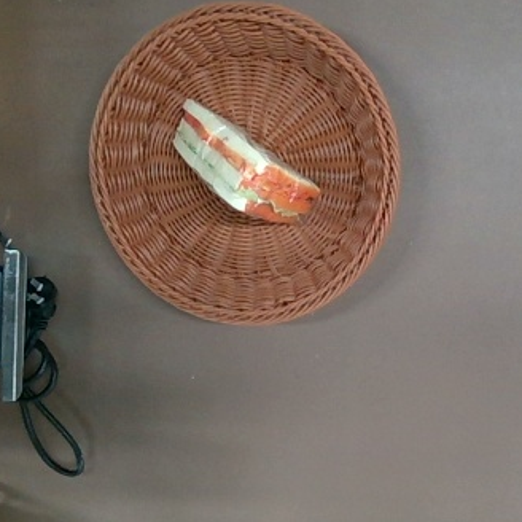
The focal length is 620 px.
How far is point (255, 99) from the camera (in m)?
0.600
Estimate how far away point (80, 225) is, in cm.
65.0
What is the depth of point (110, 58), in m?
0.610
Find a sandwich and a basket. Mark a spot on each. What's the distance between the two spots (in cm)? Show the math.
Sandwich: pixel (244, 163), depth ≈ 51.4 cm
Basket: pixel (150, 226), depth ≈ 62.2 cm
Gap in the image plane ≈ 11.8 cm
Depth gap = 62.2 - 51.4 = 10.8 cm
Total distance = √(gap in the image plane² + depth gap²) = √(11.8² + 10.8²) = 16.0 cm
